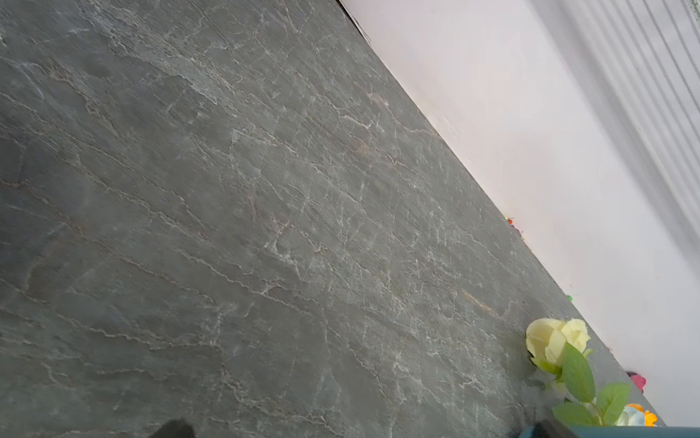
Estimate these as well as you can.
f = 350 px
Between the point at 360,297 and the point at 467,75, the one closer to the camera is the point at 360,297.
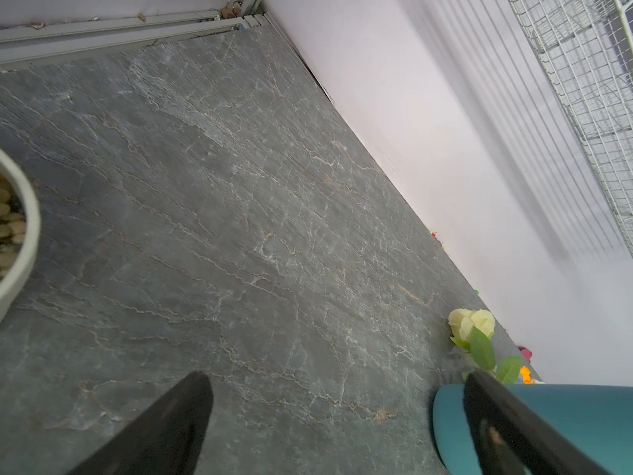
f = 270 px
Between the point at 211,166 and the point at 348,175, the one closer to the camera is the point at 211,166.
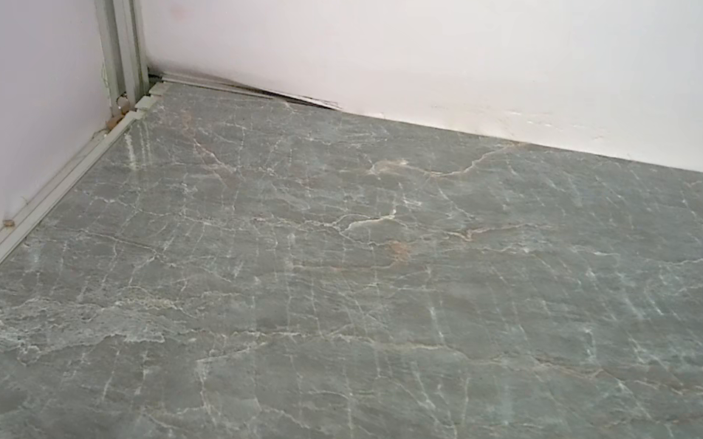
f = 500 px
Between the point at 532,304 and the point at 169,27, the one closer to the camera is the point at 532,304.
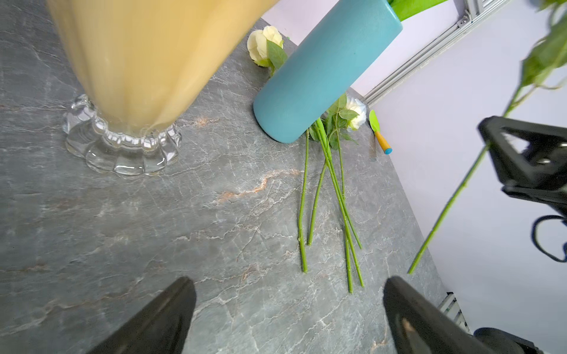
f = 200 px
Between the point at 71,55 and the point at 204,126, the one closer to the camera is the point at 71,55.
